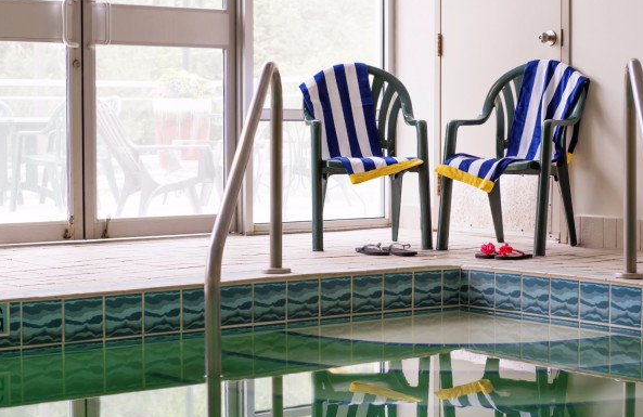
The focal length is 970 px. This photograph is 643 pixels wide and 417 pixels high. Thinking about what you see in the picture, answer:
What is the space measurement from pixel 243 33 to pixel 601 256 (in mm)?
2461

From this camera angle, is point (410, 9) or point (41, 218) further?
point (410, 9)

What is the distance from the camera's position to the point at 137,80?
5410 mm

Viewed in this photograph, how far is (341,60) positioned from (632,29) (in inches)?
79.7

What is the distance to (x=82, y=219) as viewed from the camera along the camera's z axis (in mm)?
5289

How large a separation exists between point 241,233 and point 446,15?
70.1 inches

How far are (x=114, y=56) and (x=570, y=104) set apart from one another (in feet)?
8.03

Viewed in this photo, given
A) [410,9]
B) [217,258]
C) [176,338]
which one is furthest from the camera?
[410,9]

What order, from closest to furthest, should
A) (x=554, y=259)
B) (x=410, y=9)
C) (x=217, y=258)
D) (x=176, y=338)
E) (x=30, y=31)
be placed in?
(x=217, y=258) < (x=176, y=338) < (x=554, y=259) < (x=30, y=31) < (x=410, y=9)

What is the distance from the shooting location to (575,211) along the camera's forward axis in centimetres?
504

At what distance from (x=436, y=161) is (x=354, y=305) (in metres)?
2.23

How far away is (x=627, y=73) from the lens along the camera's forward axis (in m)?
3.20

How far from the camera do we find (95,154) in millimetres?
5293

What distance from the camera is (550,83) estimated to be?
4908 mm

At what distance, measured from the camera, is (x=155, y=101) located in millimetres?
5455

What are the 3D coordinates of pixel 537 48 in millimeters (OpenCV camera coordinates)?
(1153, -858, 5159)

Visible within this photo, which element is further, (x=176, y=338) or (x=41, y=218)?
(x=41, y=218)

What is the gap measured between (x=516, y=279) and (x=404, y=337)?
66 centimetres

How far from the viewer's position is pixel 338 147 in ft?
16.5

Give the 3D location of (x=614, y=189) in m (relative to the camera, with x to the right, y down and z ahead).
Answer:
(1.47, -0.10, 4.83)

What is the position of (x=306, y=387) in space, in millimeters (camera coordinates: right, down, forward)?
(-43, 511, 2766)

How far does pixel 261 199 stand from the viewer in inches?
232
